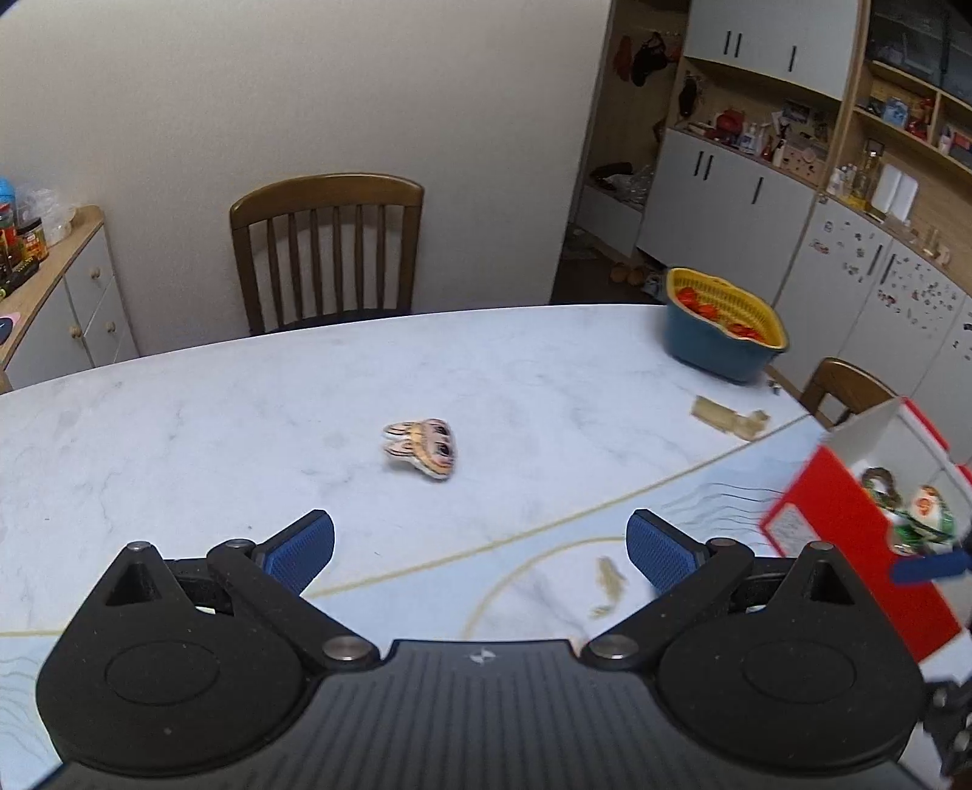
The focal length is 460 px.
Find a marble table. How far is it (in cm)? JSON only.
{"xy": [183, 438], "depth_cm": 34.3}
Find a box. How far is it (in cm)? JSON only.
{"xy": [851, 535], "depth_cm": 25.7}
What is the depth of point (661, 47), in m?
2.143
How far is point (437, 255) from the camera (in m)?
1.236
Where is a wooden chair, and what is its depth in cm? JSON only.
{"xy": [337, 191], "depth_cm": 92.3}
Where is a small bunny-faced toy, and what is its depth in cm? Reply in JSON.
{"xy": [423, 450], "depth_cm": 34.4}
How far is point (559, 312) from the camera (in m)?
0.590
